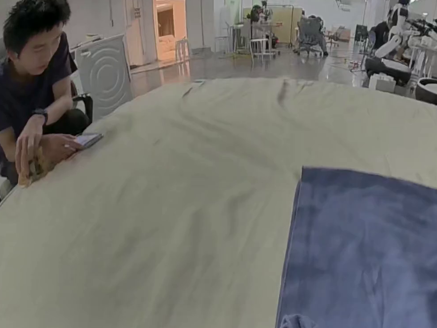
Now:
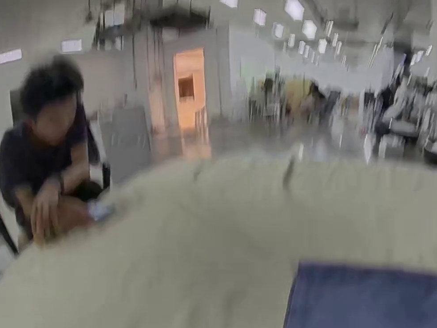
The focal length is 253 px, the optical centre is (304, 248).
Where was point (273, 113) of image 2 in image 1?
[258, 42]
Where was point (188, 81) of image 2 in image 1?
[168, 13]
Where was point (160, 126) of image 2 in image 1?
[139, 62]
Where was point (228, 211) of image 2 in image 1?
[222, 127]
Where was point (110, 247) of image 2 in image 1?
[99, 170]
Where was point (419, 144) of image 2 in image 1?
[411, 83]
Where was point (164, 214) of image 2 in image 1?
[154, 133]
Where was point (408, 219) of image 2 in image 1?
[405, 141]
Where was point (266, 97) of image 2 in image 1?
[252, 26]
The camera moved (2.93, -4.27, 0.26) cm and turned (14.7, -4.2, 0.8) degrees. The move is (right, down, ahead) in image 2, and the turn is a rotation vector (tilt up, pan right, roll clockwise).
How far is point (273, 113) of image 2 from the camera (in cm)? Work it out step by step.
In image 1: (258, 42)
Lens distortion: too large to triangulate
Depth by eye ≈ 506.8 cm
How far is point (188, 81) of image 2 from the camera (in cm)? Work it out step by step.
In image 1: (168, 13)
Lens distortion: too large to triangulate
Depth by eye ≈ 555.4 cm
